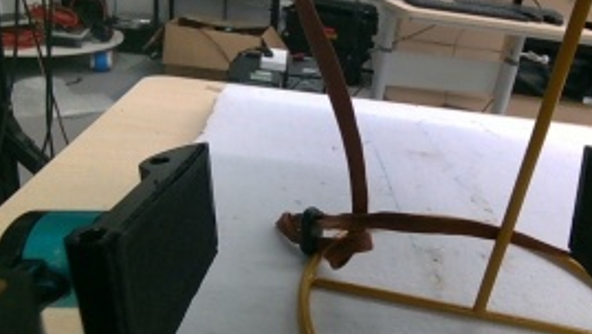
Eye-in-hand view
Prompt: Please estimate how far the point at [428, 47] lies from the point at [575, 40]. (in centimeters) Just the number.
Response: 257.5

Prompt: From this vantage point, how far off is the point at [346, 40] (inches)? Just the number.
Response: 106.4

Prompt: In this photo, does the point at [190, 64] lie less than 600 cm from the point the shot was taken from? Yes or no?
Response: yes

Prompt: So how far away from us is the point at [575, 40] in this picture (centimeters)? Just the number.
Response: 16.0

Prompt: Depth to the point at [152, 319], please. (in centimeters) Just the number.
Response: 7.4

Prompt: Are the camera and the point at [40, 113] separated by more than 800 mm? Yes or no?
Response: yes

